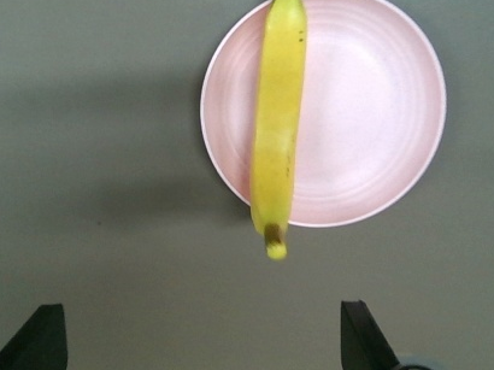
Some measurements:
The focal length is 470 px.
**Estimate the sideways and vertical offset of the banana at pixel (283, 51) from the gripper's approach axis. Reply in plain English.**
The sideways and vertical offset from the gripper's axis to the banana at pixel (283, 51) is 4.9 cm right and 10.4 cm up.

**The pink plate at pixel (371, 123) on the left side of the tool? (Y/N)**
N

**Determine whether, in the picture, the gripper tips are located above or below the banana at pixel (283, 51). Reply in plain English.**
In the picture, the gripper tips are below the banana at pixel (283, 51).

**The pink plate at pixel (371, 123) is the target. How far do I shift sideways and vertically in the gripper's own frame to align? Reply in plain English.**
The gripper should go 13.0 cm right and 4.7 cm up.

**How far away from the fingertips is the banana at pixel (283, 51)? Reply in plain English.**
That's about 22.3 cm.

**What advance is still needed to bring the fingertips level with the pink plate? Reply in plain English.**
About 23.8 cm, forward only.

